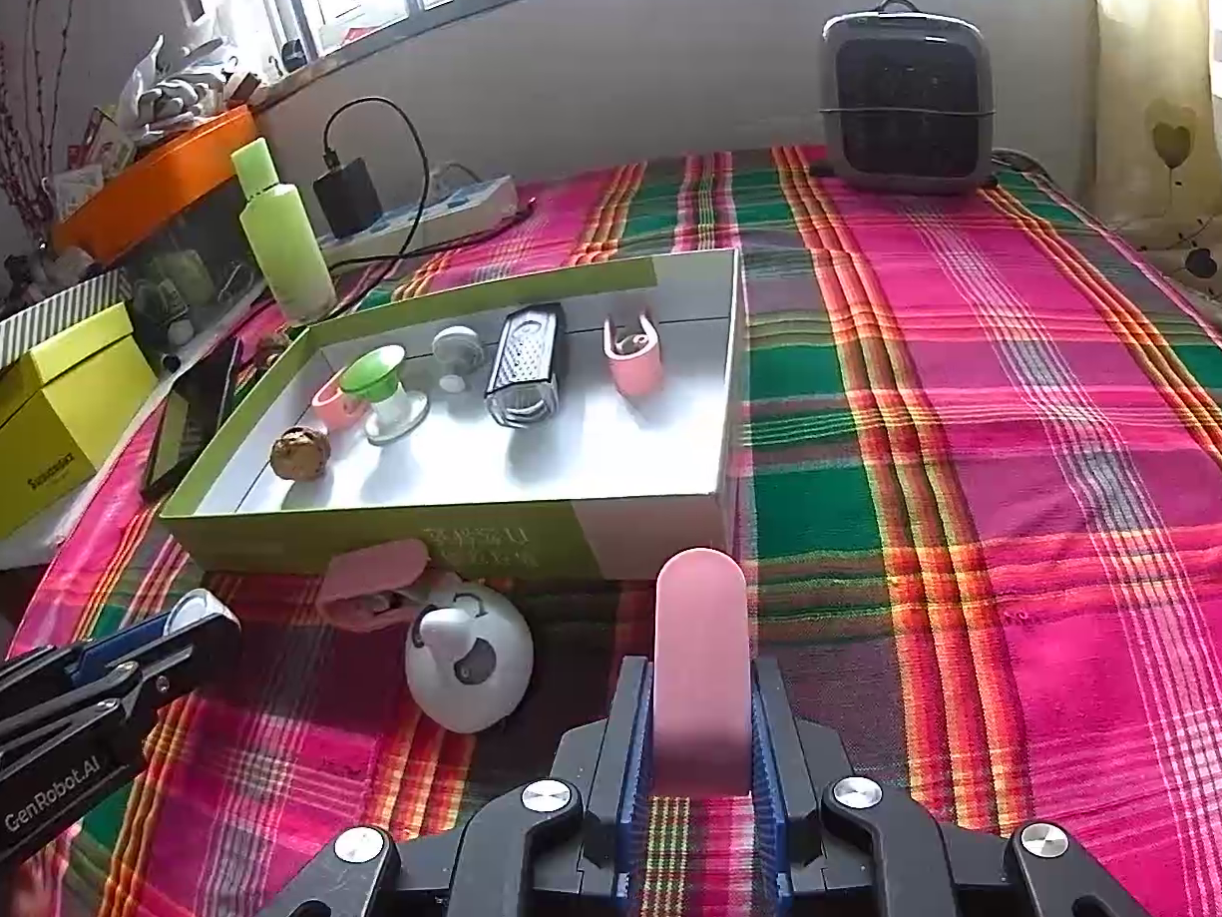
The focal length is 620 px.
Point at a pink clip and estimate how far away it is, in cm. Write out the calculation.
Location: (702, 664)
Edges: (700, 794), (705, 548)
Size in the image = sqrt((705 - 700)^2 + (794 - 548)^2) = 246 px
Real size ≈ 4.7 cm
Depth = focal length * real size / size in the image = 620 * 4.7 / 246 = 11.8 cm
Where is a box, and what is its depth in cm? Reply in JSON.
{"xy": [458, 525], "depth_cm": 16.6}
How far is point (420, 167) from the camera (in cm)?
55.4
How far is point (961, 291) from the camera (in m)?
0.26
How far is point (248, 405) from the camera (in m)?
0.24
